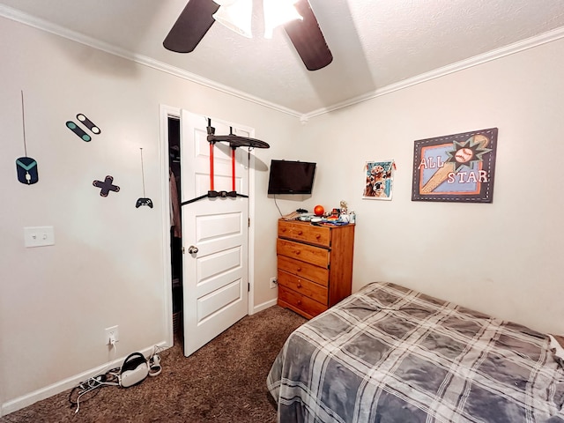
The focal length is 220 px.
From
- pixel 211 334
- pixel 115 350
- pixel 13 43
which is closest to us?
pixel 13 43

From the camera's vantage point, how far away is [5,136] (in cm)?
128

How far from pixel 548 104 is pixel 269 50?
1865 millimetres

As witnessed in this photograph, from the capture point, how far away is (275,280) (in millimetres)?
2764

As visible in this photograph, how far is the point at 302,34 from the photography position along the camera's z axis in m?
1.10

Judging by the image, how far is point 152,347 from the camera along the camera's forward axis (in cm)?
188

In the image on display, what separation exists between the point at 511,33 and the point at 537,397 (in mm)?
1999

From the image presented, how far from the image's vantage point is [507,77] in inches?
60.5

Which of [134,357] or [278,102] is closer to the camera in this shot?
[134,357]

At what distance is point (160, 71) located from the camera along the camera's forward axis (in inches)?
70.0

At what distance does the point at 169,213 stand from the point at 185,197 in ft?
0.78

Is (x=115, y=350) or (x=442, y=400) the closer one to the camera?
(x=442, y=400)

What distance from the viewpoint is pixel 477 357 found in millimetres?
1156

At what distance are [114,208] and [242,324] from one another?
1.66 metres

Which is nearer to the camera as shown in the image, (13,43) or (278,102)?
(13,43)

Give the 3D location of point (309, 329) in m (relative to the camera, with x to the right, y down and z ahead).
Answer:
(0.17, 0.73, 1.36)

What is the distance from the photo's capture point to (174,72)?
1.83 meters

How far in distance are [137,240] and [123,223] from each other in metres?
0.16

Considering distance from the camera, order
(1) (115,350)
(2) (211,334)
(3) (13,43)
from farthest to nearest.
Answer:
(2) (211,334) > (1) (115,350) > (3) (13,43)

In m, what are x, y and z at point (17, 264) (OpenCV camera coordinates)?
(-1.64, 0.33, 1.35)

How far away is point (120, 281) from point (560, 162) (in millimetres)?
3147

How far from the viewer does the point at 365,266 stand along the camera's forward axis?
7.71ft

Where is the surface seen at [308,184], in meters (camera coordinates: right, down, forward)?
(0.33, -0.33, 2.72)
